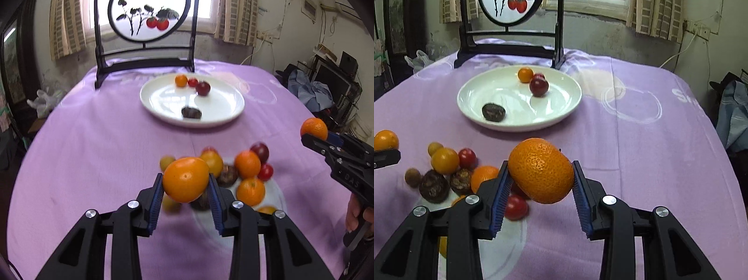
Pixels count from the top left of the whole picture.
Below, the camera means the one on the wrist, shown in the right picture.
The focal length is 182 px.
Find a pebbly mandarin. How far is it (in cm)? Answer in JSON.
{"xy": [541, 174], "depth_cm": 9.6}
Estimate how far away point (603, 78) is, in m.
0.462
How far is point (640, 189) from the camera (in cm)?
21.3
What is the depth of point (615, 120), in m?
0.332
